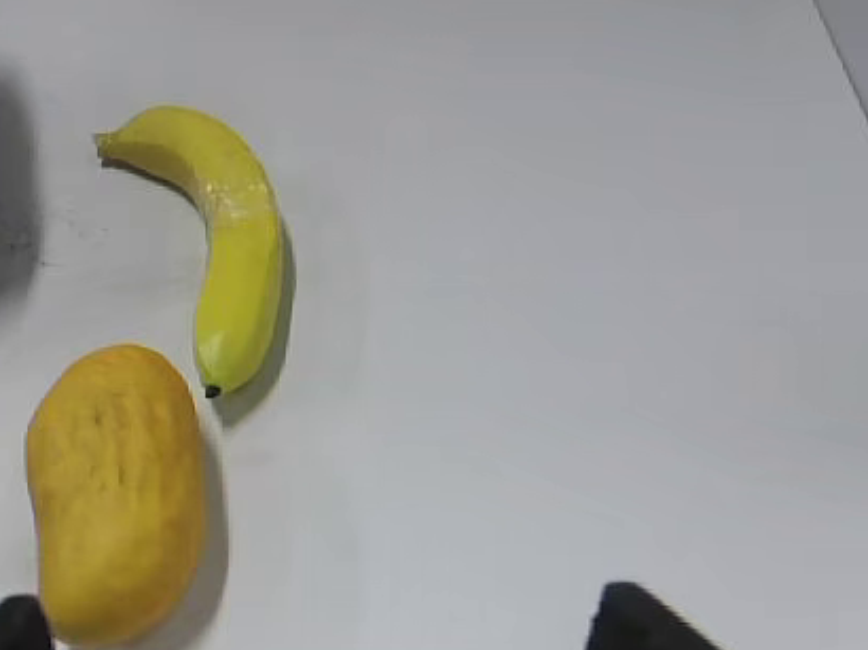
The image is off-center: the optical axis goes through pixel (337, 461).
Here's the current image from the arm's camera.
Give me the signed offset of the banana from the camera along each of the axes x right, y down, z forward, in inches. Answer: (-3.0, -5.8, 19.0)
I need the 3D location of the mango in the camera's coordinate frame (x right, y down, z forward). What is it in inches? Answer: (-3.0, -0.3, 13.7)
